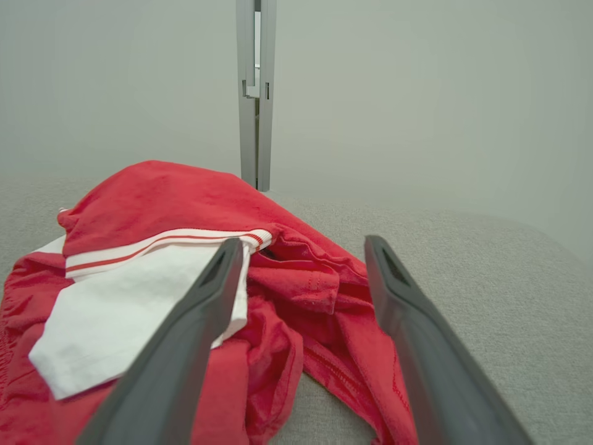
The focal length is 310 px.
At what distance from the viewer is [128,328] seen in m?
0.178

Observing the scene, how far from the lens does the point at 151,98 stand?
0.715 metres

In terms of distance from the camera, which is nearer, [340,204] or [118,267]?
[118,267]

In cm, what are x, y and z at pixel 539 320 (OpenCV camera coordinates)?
(22.7, 9.2, 28.2)

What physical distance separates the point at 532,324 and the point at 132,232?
0.355 metres

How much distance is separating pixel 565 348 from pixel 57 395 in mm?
370

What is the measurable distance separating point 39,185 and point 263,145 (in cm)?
45.1

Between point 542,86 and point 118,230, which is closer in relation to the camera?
point 118,230

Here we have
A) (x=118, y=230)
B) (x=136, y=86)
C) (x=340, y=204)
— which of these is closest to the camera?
(x=118, y=230)

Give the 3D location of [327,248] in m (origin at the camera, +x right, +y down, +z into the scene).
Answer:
(0.024, 0.020, 0.230)

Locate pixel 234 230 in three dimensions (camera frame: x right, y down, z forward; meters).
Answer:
(-0.042, 0.006, 0.208)

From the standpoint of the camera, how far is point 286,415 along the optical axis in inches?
6.82

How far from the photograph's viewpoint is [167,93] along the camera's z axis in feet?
2.312

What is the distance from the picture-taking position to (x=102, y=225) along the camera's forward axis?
234mm

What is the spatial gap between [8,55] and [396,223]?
969mm

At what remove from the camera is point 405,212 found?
0.455 metres

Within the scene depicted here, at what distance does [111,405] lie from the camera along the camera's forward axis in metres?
0.055

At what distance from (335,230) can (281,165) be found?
1.379 feet

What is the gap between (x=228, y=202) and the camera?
238mm

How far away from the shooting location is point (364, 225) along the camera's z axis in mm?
403

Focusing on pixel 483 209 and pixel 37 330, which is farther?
pixel 483 209

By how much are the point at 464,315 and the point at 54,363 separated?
306mm

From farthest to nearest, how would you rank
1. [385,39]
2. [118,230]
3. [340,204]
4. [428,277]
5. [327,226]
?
[385,39] > [340,204] > [327,226] > [428,277] > [118,230]
